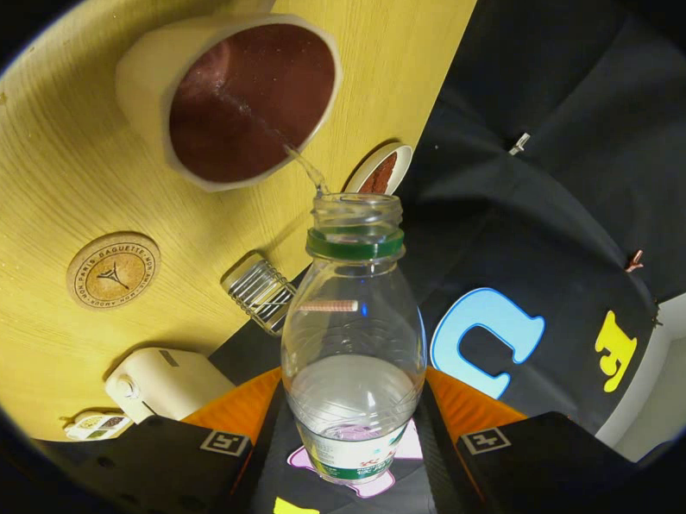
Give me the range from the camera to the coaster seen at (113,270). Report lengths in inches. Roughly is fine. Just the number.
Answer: 8
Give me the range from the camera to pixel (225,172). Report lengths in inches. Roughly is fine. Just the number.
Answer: 4
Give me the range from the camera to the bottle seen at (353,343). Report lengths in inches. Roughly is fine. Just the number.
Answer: 4
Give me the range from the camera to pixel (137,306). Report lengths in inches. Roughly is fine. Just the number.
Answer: 10
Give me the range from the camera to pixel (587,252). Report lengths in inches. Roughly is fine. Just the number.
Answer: 31
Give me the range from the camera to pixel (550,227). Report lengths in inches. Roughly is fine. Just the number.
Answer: 33
